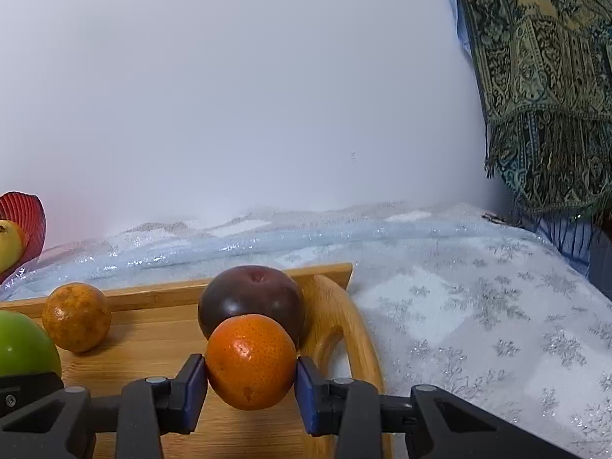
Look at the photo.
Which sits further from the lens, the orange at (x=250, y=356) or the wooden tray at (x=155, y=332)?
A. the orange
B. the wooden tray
B.
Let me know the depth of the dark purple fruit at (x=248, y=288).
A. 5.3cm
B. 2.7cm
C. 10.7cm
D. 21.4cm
D.
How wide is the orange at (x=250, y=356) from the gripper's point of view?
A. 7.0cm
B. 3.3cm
B.
